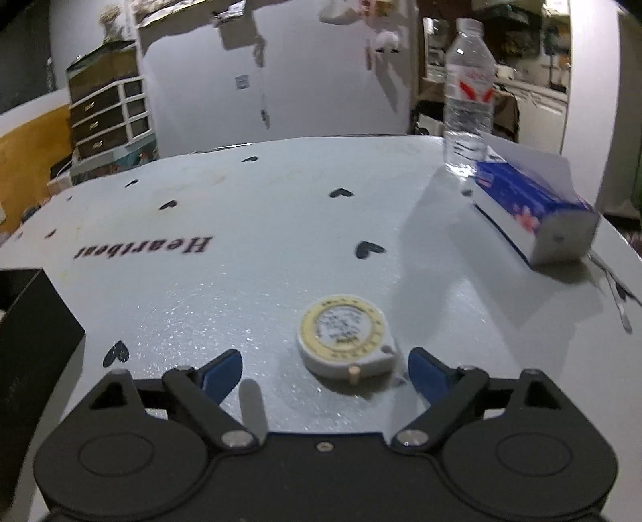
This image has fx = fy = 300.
The round tape measure is roughly 5 centimeters across.
Between the round tape measure and the table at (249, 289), the one more in the foreground is the round tape measure.
As the crow flies, the table to the round tape measure at (346, 341) is 10 centimeters.
